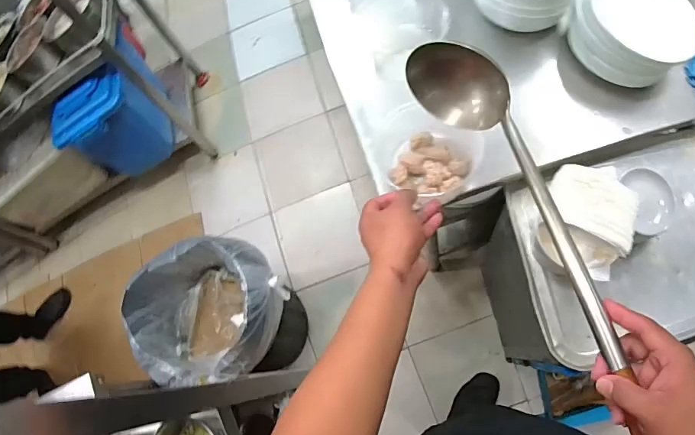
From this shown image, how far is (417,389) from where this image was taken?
142.9 centimetres

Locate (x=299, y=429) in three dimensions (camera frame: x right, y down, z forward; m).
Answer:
(-0.051, 0.195, 0.408)

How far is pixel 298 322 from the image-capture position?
1.514 m

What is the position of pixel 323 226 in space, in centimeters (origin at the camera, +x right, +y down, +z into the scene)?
(-8.5, 3.2, 164.9)

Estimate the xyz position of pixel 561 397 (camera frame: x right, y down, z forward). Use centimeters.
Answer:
(50.9, 43.2, 98.7)

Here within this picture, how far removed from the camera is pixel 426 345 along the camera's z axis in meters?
1.476

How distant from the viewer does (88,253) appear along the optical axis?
6.207ft

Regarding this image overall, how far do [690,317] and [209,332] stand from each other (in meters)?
1.207

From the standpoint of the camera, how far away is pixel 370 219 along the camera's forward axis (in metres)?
0.574

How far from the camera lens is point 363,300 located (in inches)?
19.41

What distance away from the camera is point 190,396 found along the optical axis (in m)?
0.658

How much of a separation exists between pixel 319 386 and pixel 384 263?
152 mm

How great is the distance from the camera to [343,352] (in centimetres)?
45.3

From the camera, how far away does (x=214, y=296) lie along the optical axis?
130.5 centimetres

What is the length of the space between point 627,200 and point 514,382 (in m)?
0.971
